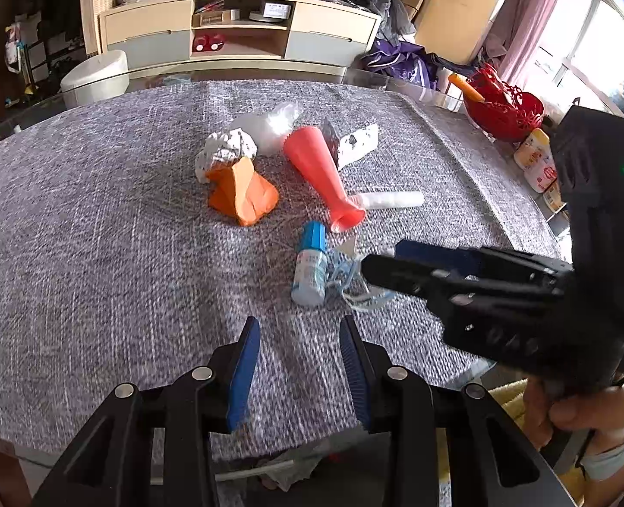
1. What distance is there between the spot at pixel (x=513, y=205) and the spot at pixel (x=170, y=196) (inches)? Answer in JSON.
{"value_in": 17.1}
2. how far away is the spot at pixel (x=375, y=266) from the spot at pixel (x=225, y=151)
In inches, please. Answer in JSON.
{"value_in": 5.0}
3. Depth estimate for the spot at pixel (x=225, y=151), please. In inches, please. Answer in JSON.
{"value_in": 6.7}
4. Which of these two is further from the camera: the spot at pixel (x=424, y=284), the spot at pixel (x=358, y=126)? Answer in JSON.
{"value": "spot at pixel (x=358, y=126)"}
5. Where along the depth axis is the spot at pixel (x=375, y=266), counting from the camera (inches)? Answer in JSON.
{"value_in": 5.5}
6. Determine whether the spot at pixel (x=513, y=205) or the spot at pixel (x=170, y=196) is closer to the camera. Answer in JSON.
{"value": "spot at pixel (x=170, y=196)"}
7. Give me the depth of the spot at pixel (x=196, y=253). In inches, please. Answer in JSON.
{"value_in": 6.4}
